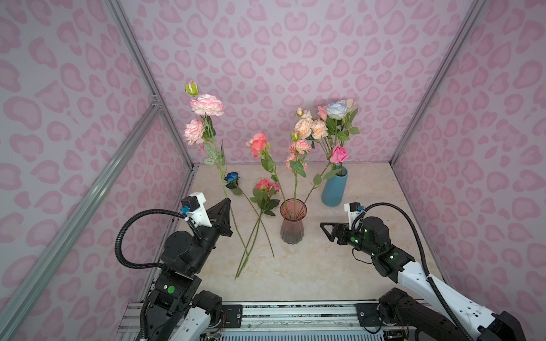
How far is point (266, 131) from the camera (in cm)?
110.2
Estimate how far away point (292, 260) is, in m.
0.881
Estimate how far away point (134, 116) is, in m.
0.831
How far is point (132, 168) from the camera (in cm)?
82.2
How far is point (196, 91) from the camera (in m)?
0.517
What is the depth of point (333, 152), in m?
0.664
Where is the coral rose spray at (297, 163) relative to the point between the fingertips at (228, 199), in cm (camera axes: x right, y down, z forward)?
21.0, -11.2, 6.8
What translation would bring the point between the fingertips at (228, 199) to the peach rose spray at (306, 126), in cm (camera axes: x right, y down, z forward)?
24.5, -24.1, 10.3
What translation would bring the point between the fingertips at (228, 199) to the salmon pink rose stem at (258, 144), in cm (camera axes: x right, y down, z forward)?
8.4, -17.4, 6.9
